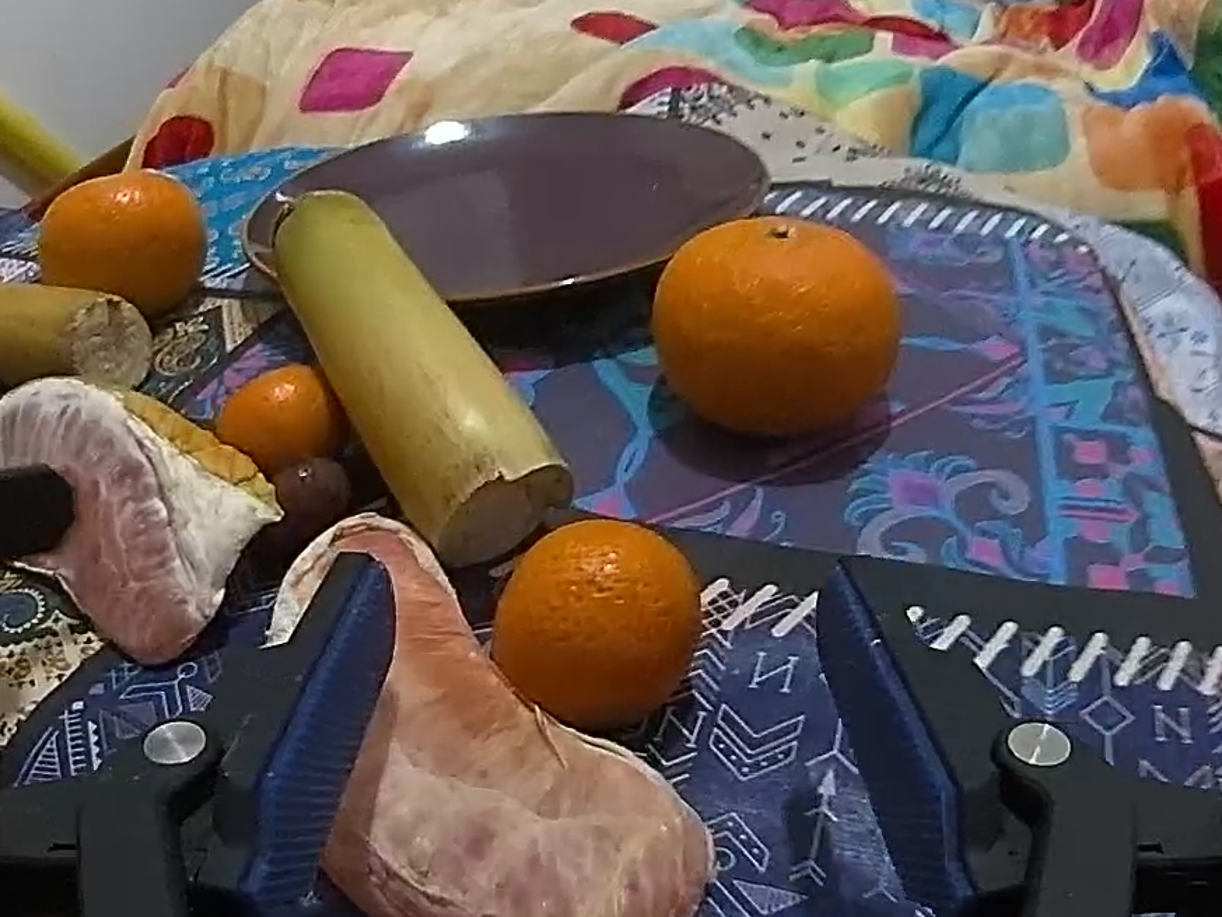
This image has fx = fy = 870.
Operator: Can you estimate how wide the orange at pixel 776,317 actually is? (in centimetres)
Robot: 6.0 centimetres
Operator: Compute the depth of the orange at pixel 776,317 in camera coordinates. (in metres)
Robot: 0.193 metres
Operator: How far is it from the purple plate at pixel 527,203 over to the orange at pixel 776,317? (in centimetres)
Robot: 17.1 centimetres
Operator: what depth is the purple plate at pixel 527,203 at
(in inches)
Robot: 13.4 inches
